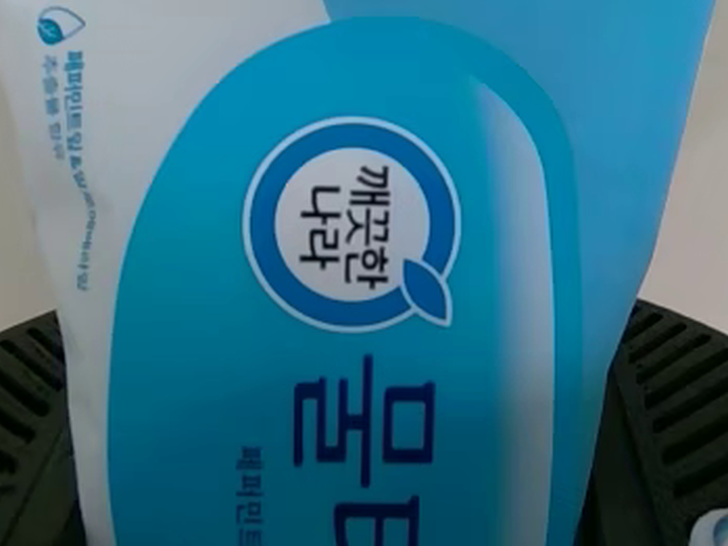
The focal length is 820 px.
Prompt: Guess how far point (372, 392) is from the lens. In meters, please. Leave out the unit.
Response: 0.081

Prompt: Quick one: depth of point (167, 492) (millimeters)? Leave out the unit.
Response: 83

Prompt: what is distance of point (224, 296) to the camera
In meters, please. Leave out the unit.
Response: 0.080

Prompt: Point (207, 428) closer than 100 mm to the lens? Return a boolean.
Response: true

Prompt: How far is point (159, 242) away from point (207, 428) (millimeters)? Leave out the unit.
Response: 19

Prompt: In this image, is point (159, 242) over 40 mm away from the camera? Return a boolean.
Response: true

